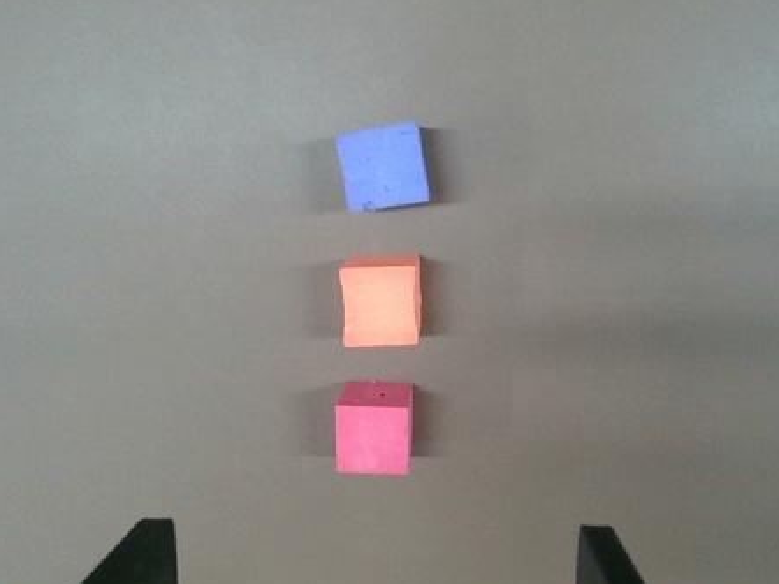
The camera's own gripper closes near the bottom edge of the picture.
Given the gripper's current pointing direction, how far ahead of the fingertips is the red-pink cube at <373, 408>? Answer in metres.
About 0.387 metres along the axis.

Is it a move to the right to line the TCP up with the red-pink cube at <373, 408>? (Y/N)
N

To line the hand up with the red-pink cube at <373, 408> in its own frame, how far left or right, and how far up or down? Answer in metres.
You'd move 0.029 metres left and 0.055 metres down.

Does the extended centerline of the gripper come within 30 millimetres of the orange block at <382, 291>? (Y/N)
N

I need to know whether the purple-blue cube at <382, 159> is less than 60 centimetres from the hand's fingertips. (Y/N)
Y

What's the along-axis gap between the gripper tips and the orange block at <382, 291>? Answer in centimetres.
37.3 centimetres from the fingertips.

